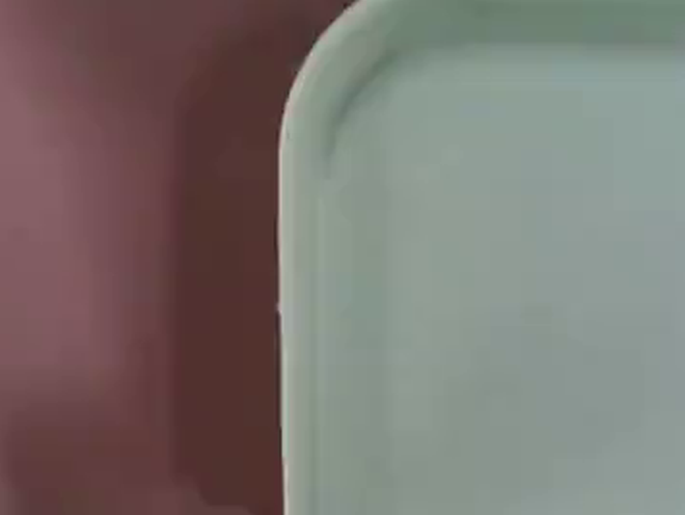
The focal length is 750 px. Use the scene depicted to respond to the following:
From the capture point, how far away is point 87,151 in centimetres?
15.7

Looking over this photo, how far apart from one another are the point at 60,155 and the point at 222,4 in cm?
4.5

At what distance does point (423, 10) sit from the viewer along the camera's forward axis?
0.155 m

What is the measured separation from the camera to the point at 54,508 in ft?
0.533

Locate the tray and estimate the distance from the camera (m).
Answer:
(626, 353), 0.171 m

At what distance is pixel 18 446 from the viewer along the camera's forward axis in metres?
0.160

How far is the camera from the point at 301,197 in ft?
0.521

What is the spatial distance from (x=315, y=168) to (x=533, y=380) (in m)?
0.069

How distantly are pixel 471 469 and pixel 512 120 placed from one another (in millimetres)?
78

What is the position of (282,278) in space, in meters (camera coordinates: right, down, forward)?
(-0.012, 0.005, 0.154)

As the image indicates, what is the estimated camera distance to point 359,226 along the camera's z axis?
6.66 inches

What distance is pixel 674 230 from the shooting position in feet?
0.563

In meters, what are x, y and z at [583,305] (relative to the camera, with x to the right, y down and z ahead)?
(0.056, 0.011, 0.172)

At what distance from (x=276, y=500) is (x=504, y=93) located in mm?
104

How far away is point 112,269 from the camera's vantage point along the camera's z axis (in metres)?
0.159
